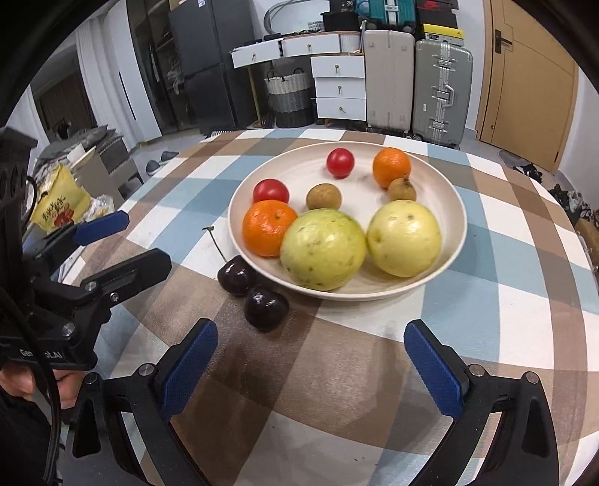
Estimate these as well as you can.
**Question:** From the camera's point of view, is pixel (230, 153) or the plate at pixel (455, 194) farther away?
**Answer:** pixel (230, 153)

**Question:** Report the depth value at pixel (335, 163). Use centimeters. Digits only.
**Answer:** 24.4

**Question:** How much more distant than pixel (392, 350) is pixel (401, 165)? Use centimeters. Digits only.
**Answer:** 6.9

**Question:** Who is nearer to the camera, pixel (182, 432) or pixel (322, 175)?
**Answer:** pixel (182, 432)

**Question:** I want to know how far pixel (249, 141) is from the camera. Use centimeters. Digits only.
**Answer:** 38.7

